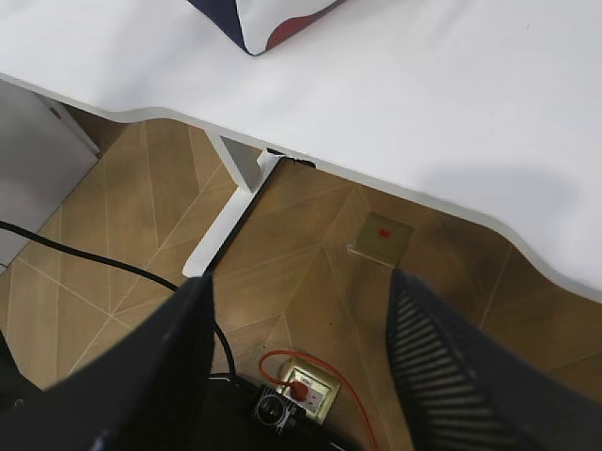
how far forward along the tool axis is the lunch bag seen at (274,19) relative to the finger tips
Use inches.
Roughly 14.1 inches ahead of the tips.
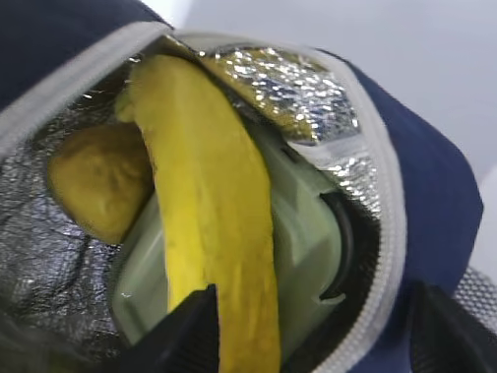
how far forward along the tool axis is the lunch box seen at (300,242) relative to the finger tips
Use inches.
Roughly 2.7 inches ahead of the tips.
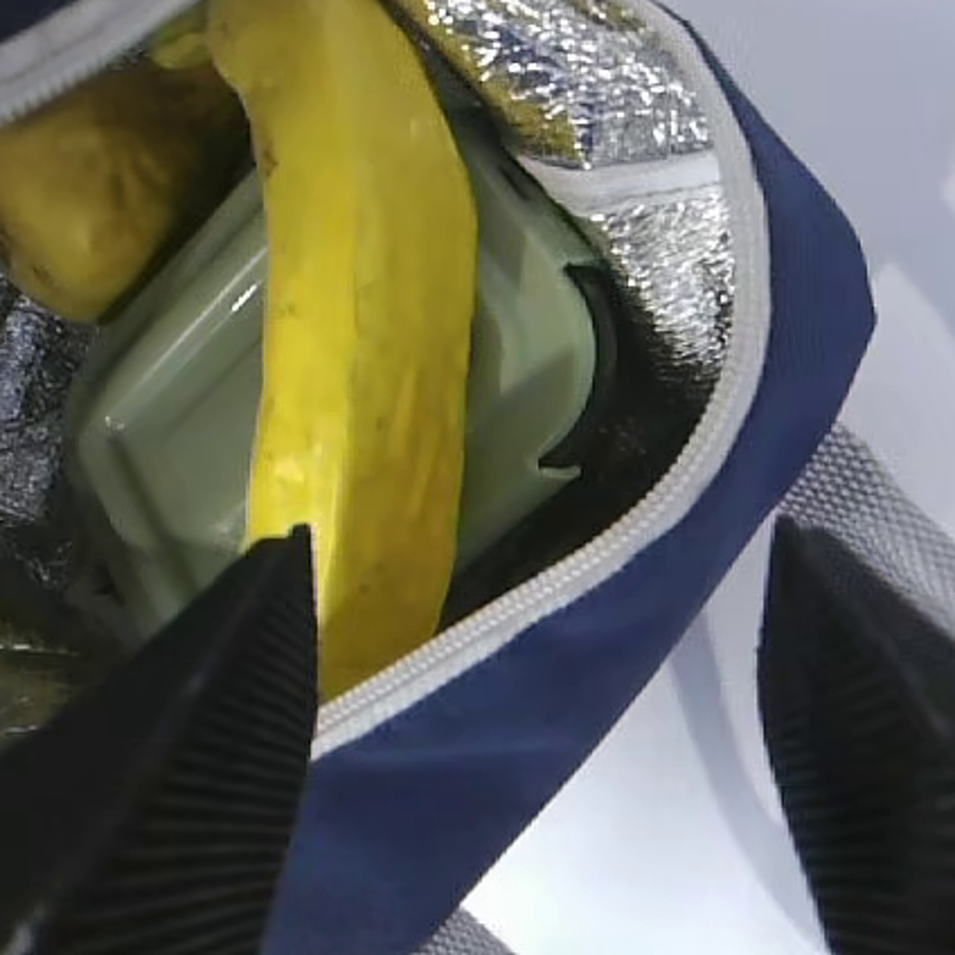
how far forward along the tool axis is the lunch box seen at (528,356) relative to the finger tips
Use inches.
Roughly 4.1 inches ahead of the tips.
